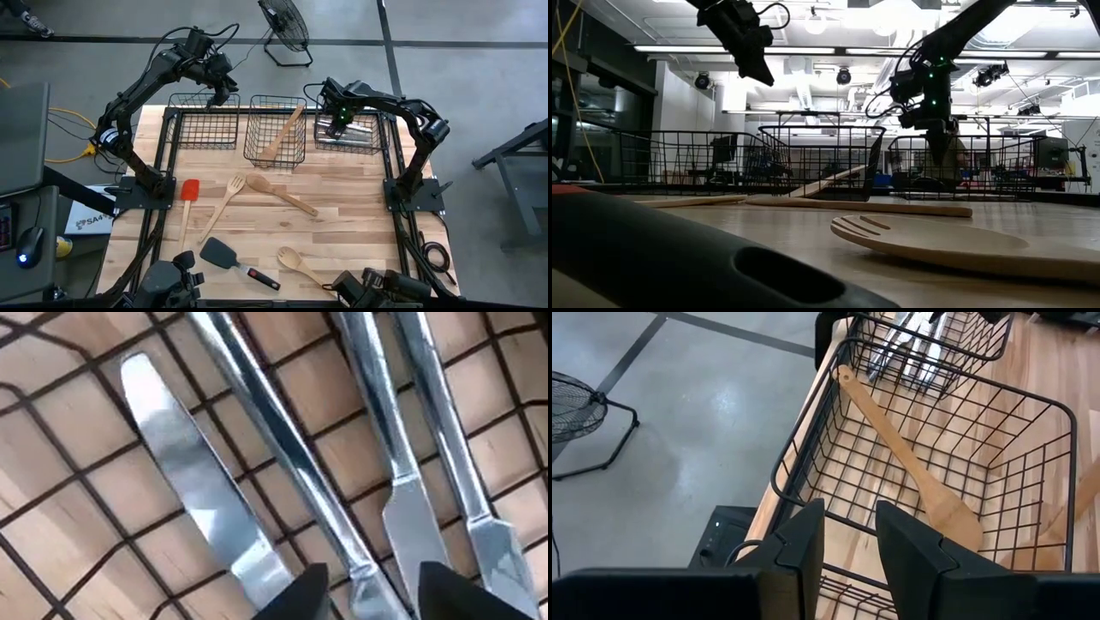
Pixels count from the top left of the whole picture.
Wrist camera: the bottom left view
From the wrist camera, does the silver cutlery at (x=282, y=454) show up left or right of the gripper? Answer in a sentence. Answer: Relative to the gripper, the silver cutlery at (x=282, y=454) is on the left.
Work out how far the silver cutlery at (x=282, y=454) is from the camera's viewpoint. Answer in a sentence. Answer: The silver cutlery at (x=282, y=454) has a depth from the camera of 16.7 centimeters.
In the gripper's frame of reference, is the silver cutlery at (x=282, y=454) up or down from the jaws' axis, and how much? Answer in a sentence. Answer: Seen from the wrist camera, the silver cutlery at (x=282, y=454) sits off the gripper axis vertically, at 1.1 centimeters up.
